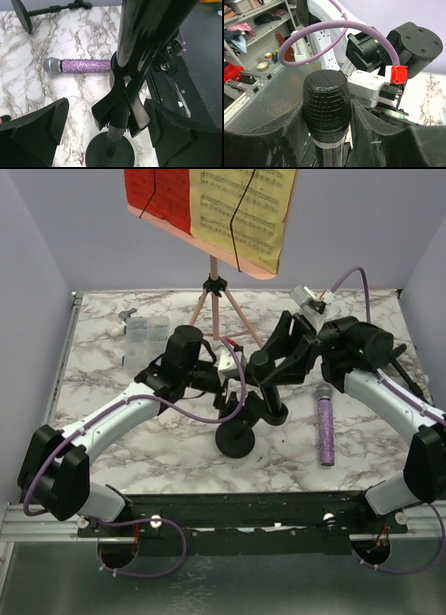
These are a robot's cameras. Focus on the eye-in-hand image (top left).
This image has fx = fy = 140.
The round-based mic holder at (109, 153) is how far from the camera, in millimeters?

Around 294 millimeters.

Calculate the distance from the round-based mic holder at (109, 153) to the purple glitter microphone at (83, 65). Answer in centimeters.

24.4 centimeters

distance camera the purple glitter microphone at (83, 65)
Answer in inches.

Its depth is about 15.7 inches.

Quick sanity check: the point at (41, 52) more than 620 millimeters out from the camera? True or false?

false

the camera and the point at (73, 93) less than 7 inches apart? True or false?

false

